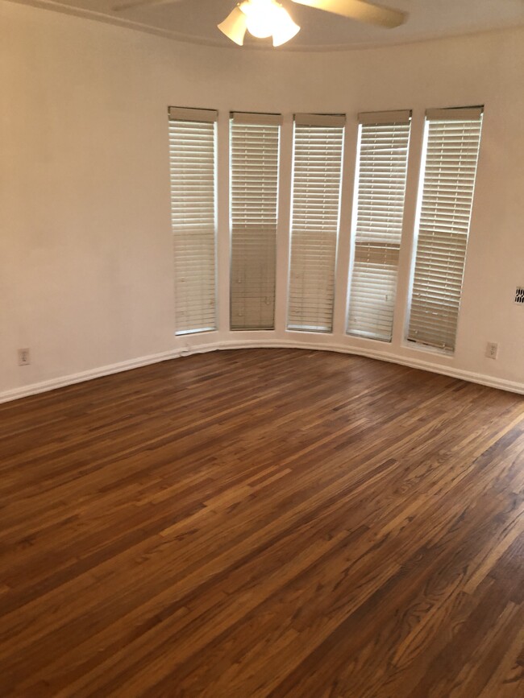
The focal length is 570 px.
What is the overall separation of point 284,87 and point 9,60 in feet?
7.37

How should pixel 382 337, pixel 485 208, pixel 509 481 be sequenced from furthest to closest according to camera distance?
pixel 382 337
pixel 485 208
pixel 509 481

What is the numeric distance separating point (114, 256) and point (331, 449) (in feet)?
7.76

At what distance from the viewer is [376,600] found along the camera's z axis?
7.26 feet

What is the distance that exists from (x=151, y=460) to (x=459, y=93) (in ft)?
11.6

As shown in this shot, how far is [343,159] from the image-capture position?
197 inches

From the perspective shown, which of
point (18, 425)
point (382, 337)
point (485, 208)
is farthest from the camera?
point (382, 337)

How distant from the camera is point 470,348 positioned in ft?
15.3

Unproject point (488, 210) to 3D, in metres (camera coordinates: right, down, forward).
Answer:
(1.74, -1.06, 4.36)

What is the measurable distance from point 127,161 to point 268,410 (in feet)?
7.38

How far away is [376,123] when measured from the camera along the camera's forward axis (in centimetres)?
480

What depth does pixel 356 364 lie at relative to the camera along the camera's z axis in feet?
16.7

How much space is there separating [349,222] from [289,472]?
2.75m

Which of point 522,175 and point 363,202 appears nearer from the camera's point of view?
point 522,175

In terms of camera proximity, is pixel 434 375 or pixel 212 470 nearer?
pixel 212 470

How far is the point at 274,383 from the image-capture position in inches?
179

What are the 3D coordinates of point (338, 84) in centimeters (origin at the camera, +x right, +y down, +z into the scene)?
(66, -226, 486)

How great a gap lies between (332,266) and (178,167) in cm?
163

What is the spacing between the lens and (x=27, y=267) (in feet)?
13.2

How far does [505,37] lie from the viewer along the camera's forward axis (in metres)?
4.06

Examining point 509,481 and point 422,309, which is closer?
point 509,481

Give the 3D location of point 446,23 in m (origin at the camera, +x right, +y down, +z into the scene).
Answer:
(1.28, -2.26, 3.95)

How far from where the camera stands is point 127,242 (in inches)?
181
